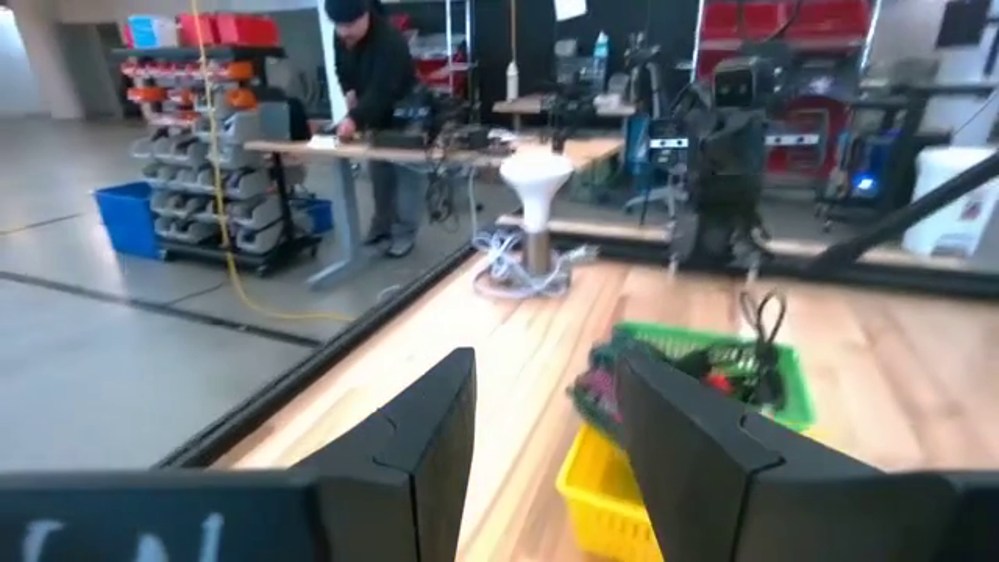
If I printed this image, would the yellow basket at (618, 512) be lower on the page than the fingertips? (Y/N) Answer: Y.
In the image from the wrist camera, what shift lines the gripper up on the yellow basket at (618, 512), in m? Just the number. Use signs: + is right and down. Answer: (0.054, 0.160)
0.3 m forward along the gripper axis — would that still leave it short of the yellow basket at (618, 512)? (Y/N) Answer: N.
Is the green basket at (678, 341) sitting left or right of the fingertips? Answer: right
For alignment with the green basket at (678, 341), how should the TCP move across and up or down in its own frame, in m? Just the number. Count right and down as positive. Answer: (0.150, 0.152)
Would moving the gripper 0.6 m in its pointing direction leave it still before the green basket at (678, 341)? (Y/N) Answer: N.
